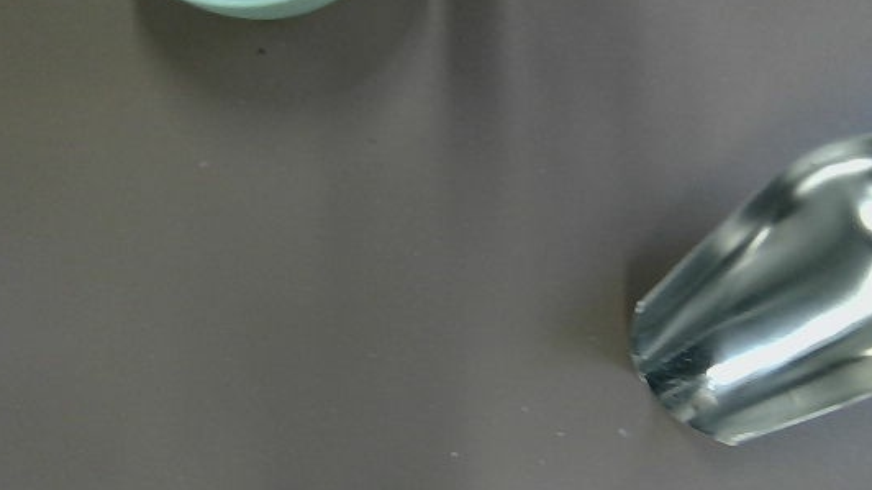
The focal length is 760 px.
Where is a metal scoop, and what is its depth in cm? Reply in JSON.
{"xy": [844, 285], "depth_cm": 30.9}
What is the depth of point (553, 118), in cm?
34.0
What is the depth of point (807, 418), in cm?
32.5
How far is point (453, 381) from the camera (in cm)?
33.8
